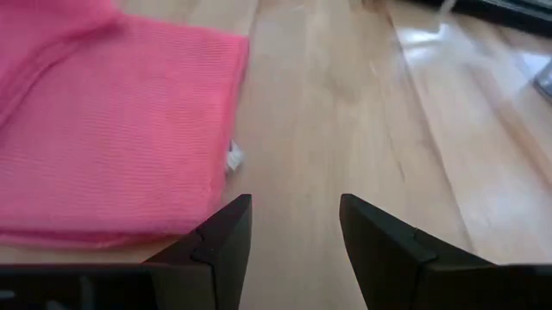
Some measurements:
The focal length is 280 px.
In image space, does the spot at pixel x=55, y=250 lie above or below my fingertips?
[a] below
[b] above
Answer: a
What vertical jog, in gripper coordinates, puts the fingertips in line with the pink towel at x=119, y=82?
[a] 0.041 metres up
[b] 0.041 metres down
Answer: a
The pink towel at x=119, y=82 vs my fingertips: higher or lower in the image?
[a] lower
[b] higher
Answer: b
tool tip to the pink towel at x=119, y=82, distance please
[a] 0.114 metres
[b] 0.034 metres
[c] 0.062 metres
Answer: a
